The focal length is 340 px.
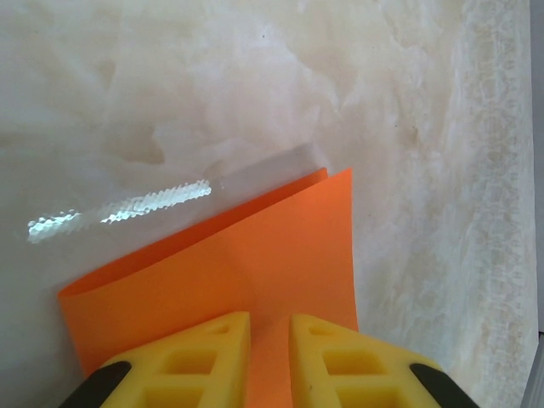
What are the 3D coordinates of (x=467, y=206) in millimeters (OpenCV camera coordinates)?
(153, 0, 251)

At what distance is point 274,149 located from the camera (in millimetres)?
108

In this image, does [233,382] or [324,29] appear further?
[324,29]

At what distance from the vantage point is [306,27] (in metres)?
0.118

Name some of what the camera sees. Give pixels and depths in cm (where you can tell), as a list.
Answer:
- shiny clear strip (119, 206)
- paper (255, 246): 10.1 cm

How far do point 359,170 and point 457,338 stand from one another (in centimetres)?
17.6

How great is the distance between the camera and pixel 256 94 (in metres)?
0.102

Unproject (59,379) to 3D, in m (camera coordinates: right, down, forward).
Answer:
(-0.042, 0.035, 0.067)

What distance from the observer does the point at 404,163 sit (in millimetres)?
174

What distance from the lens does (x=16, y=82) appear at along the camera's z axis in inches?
2.40

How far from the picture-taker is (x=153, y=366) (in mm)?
64

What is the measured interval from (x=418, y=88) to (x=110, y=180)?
175mm

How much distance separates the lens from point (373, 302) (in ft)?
0.508

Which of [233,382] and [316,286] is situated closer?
[233,382]

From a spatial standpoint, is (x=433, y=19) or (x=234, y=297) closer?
(x=234, y=297)

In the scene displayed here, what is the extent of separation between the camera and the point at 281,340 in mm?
111

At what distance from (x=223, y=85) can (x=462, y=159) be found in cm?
21.4

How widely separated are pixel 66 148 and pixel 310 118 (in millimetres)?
81
